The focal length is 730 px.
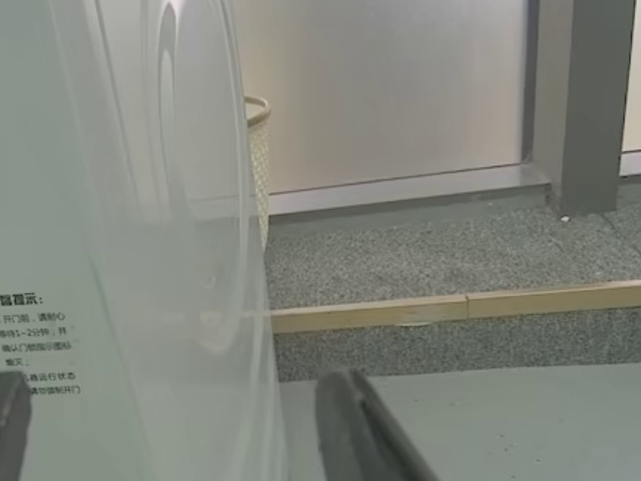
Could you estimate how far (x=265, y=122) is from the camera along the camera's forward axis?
0.987 m

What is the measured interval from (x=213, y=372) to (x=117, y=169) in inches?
7.86

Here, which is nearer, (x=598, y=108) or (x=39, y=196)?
(x=39, y=196)

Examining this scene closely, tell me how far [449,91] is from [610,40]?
0.241 meters

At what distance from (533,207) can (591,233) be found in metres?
0.116

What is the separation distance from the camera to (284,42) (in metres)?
1.218

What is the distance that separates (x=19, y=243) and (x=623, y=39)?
104.7cm

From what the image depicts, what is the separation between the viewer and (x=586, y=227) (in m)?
1.176

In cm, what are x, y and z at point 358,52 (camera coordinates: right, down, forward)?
(5.5, -30.1, 123.0)

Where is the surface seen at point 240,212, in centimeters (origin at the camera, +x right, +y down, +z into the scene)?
(-6.5, -2.2, 58.9)

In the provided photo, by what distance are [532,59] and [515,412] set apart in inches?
22.56

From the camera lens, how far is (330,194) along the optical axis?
4.147 feet

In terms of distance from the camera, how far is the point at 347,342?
104.7 centimetres

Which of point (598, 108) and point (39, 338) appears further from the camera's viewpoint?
point (598, 108)

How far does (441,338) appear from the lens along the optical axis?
1.050m

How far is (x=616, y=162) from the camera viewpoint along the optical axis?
3.896ft

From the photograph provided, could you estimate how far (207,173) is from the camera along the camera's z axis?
0.462 metres

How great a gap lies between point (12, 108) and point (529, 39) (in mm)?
1116

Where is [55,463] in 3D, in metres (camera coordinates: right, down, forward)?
(-0.113, 0.096, 0.295)

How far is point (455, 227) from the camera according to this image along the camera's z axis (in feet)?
3.999

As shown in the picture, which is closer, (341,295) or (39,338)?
(39,338)
